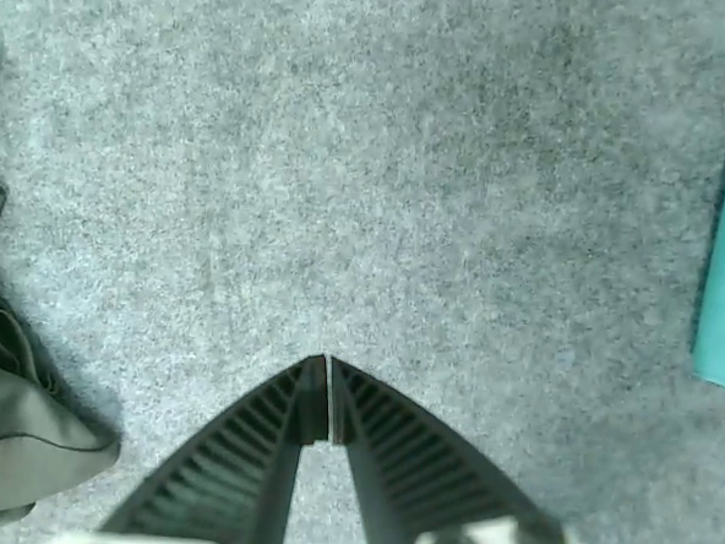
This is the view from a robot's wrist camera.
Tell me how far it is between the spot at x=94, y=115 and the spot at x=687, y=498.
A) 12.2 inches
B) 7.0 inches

A)

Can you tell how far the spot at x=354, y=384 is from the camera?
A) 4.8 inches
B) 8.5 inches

A)

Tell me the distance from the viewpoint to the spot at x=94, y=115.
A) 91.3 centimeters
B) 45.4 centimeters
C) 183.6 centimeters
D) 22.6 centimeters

D)

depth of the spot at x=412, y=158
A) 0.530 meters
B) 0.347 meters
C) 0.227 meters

C)

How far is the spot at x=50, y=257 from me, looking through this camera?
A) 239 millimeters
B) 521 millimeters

A)

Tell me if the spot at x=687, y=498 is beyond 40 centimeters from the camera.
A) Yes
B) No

B)

